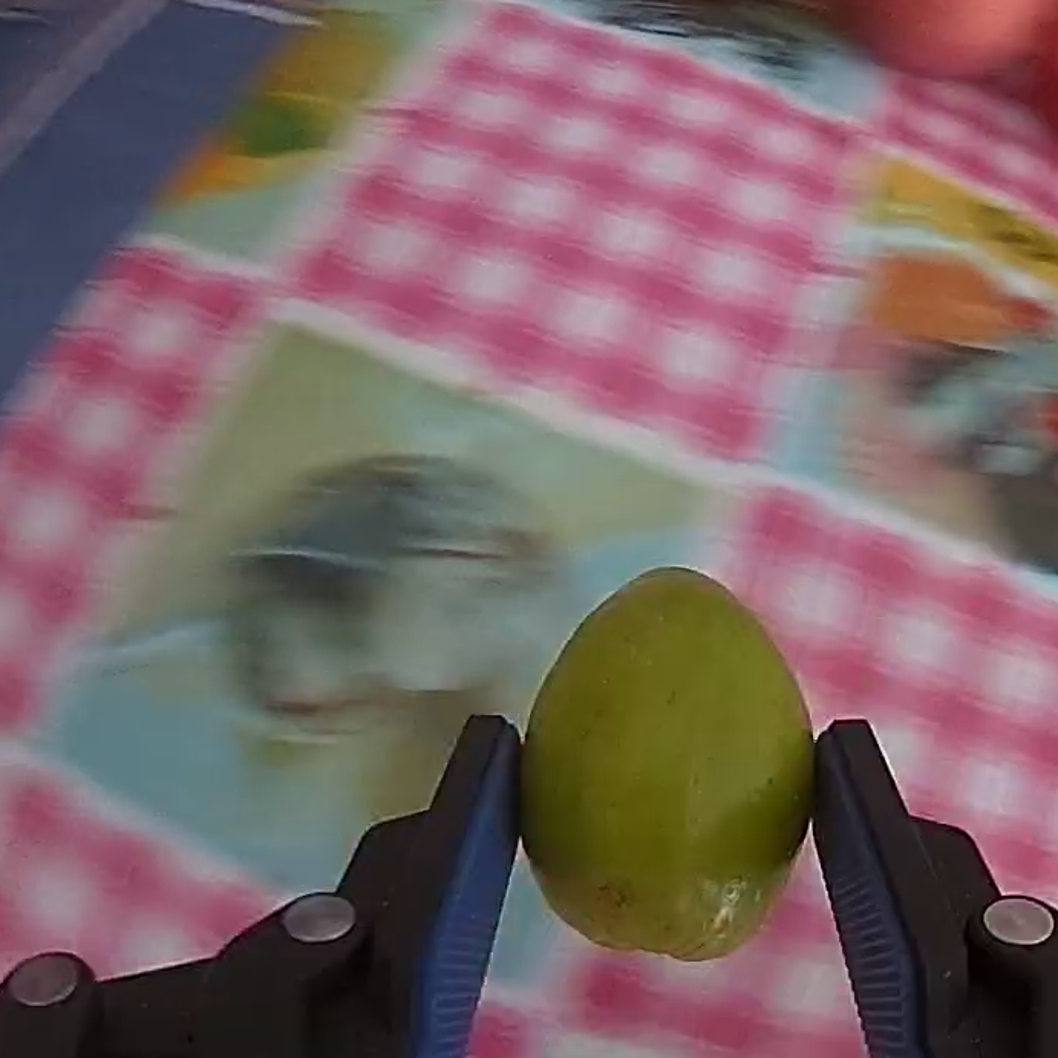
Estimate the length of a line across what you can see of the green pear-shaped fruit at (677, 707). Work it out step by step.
True size ≈ 4.9 cm
Edge pixels: (638, 949), (700, 574)
Size in the image = sqrt((700 - 638)^2 + (949 - 574)^2) = 380 px
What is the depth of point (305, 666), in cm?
17.9
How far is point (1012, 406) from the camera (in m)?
0.227
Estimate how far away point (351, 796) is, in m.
0.170
